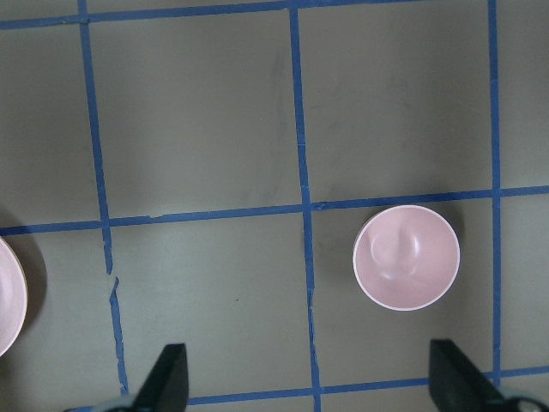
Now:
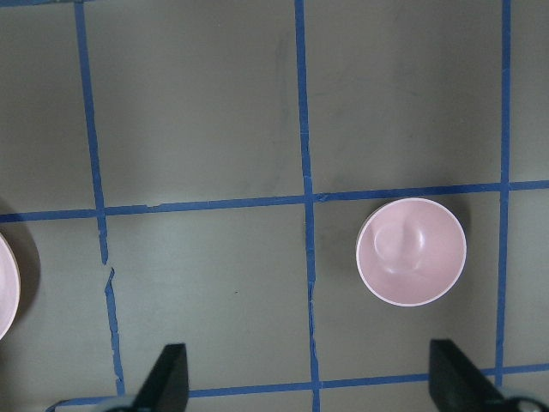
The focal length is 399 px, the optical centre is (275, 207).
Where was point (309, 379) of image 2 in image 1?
[310, 385]
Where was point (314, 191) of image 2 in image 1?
[311, 200]
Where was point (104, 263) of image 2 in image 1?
[108, 272]
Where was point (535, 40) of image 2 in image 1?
[521, 52]
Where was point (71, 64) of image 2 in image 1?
[77, 82]
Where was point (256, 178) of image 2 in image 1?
[255, 188]
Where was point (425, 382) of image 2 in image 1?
[425, 386]
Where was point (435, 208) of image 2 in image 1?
[428, 214]
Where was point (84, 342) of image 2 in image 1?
[89, 351]
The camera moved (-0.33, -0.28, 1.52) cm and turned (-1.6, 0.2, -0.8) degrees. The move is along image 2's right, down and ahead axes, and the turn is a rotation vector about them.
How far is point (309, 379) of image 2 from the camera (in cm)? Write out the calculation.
Match in image 1: (310, 385)
Lens distortion: small
Without the rotation = (310, 385) rotated by (1.6, -0.2, 0.8) degrees = (306, 372)
Disparity in y = 372 - 379 = -7 px, too small to triangulate
Depth ≈ 49.7 cm
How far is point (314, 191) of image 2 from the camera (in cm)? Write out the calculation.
Match in image 1: (311, 200)
Lens distortion: small
Without the rotation = (311, 200) rotated by (1.6, -0.2, 0.8) degrees = (310, 189)
Disparity in x = 310 - 314 = -4 px, too small to triangulate
Depth ≈ 46.8 cm
